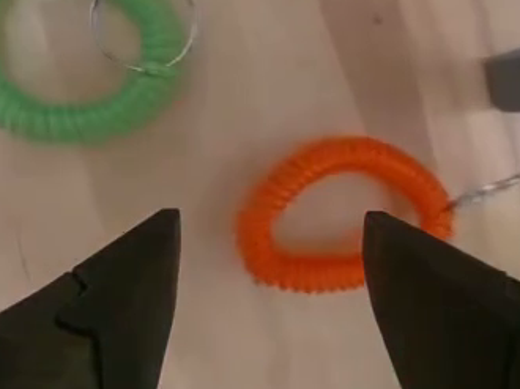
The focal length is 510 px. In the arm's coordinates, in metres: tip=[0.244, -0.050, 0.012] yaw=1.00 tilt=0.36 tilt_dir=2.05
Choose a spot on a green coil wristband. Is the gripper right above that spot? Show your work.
Green coil wristband: pixel (60, 54)
Where the gripper would land: (256, 209)
Offset right in the image: about -0.048 m
Offset up in the image: about 0.039 m
Image right, in the arm's axes = (cos(yaw), sin(yaw)) = (cos(1.00), sin(1.00)) = (0.540, 0.841)
Image up, in the arm's axes = (-sin(yaw), cos(yaw)) = (-0.841, 0.540)
Move = offset right * image right + offset up * image up = -0.048 * (0.540, 0.841) + 0.039 * (-0.841, 0.540) = (-0.059, -0.019) m
New position = tip + move = (0.244, -0.050) + (-0.059, -0.019) = (0.185, -0.069) m
Length of the move = sqrt((-0.059)^2 + (-0.019)^2) = 0.062 m
Lined up (within 0.02 m)? 0.062 >= 0.02, so no
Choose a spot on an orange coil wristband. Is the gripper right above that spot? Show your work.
Orange coil wristband: pixel (339, 216)
Where the gripper would land: (256, 209)
Offset right in the image: about 0.025 m
Offset up in the image: about -0.003 m
Image right, in the arm's axes = (cos(yaw), sin(yaw)) = (cos(1.00), sin(1.00)) = (0.540, 0.841)
Image up, in the arm's axes = (-sin(yaw), cos(yaw)) = (-0.841, 0.540)
Move = offset right * image right + offset up * image up = 0.025 * (0.540, 0.841) + (-0.003) * (-0.841, 0.540) = (0.016, 0.019) m
New position = tip + move = (0.244, -0.050) + (0.016, 0.019) = (0.260, -0.031) m
Length of the move = sqrt(0.016^2 + 0.019^2) = 0.025 m
Lined up (within 0.02 m)? 0.025 >= 0.02, so no
